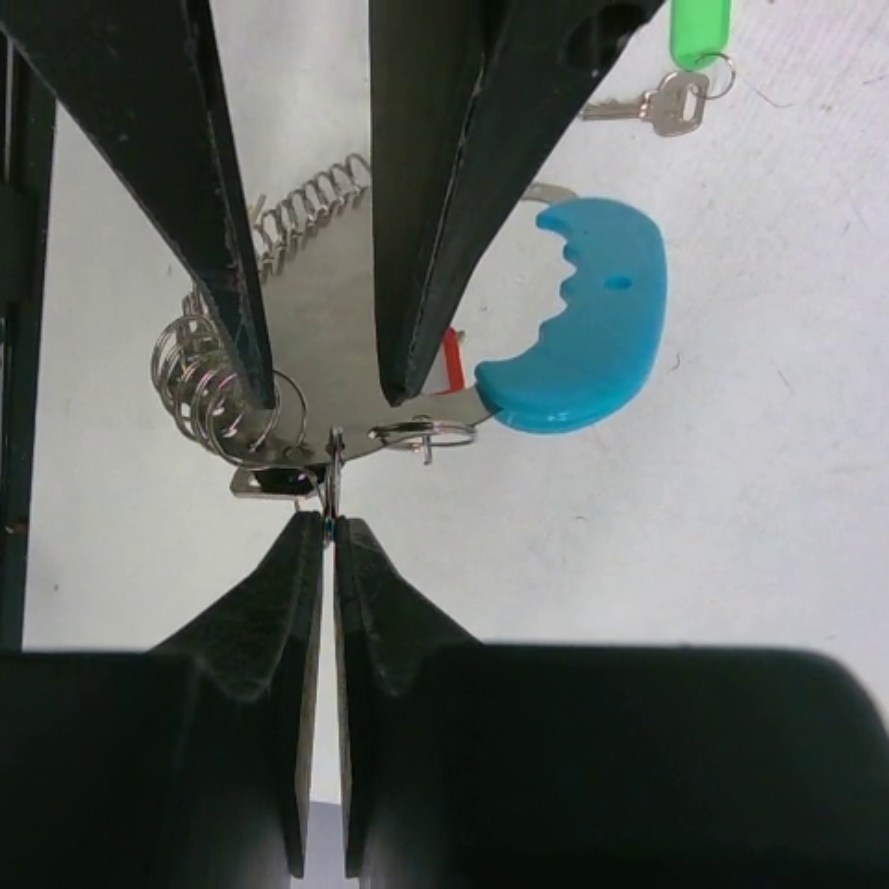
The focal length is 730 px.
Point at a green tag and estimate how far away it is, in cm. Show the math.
Position in the image: (710, 41)
Edge pixels: (671, 35), (728, 35)
Size in the image = 728 − 671 = 57 px
True size ≈ 2.3 cm
Depth = focal length × true size ÷ size in the image = 730 × 2.3 ÷ 57 = 29.5 cm
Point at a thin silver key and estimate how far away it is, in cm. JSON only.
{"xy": [665, 106], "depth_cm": 30.7}
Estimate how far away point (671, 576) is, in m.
0.461
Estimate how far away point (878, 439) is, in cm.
40.5
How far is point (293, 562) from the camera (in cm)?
11.3
